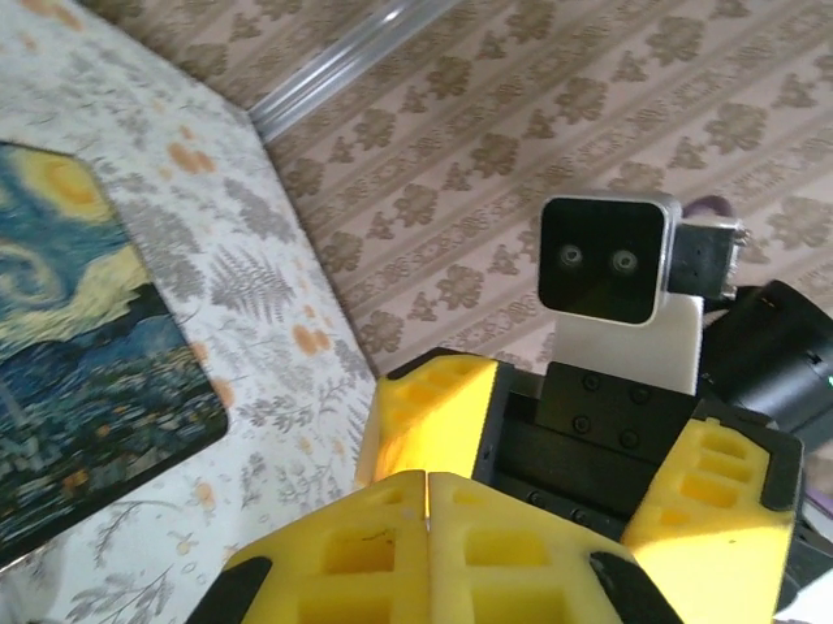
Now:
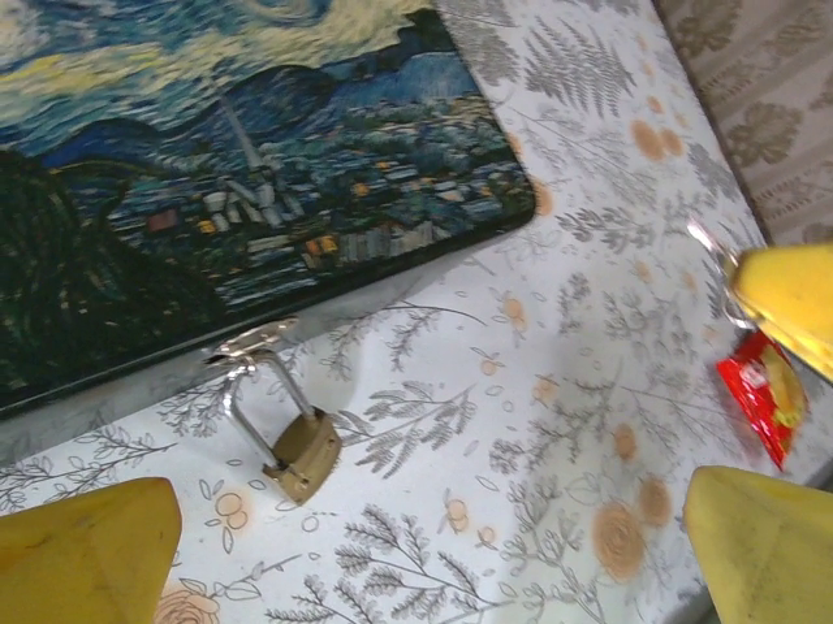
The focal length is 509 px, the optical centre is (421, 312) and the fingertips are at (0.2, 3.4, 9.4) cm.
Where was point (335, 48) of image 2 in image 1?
[81, 323]
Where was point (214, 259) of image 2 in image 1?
out of view
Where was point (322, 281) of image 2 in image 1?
[76, 508]
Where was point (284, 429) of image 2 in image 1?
out of view
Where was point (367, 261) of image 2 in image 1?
[110, 486]
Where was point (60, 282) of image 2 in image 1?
out of view
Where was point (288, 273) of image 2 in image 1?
[50, 506]
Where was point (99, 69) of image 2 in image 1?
out of view
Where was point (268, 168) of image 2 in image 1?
[32, 424]
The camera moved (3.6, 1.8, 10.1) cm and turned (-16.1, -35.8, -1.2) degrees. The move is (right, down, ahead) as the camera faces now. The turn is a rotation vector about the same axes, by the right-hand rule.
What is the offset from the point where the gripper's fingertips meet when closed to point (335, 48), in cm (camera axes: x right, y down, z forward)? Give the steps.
Same point in image 1: (81, 323)
Lens distortion: small
With the camera's turn undone = (81, 323) rotated by (16.1, 35.8, 1.2) degrees = (438, 180)
Disparity in y = 180 - 48 = 132 px
Pixels from centre = 180 - 312 = -132 px
Depth = (focal length × move down - pixels from centre × move ahead) / disparity = (509 × 1.8 - (-132) × 10.1) / 132 = (916.2 - (-1333.2)) / 132 = 2249.4 / 132 = 17.0 cm
Right of the camera = (x - centre x) × depth / focal length = (335 - 421) × 17.0 / 509 = -2.9 cm
Down from the camera = (y - centre y) × depth / focal length = (48 - 312) × 17.0 / 509 = -8.8 cm
Offset = (right, down, depth) - fingertips = (-2.9, -8.8, 17.0) - (0.2, 3.4, 9.4) = (-3.1, -12.2, 7.6) cm
Between the fingers? no
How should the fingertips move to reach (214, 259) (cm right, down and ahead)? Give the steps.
Same point in image 1: out of view, so can't triangulate
Estimated depth ≈ 12.4 cm
Right of the camera = (x - centre x) × depth / focal length = (214 - 421) × 12.4 / 509 = -5.0 cm
Down from the camera = (y - centre y) × depth / focal length = (259 - 312) × 12.4 / 509 = -1.3 cm
Offset = (right, down, depth) - fingertips = (-5.0, -1.3, 12.4) - (0.2, 3.4, 9.4) = (-5.2, -4.7, 3.0) cm
Between the fingers? no
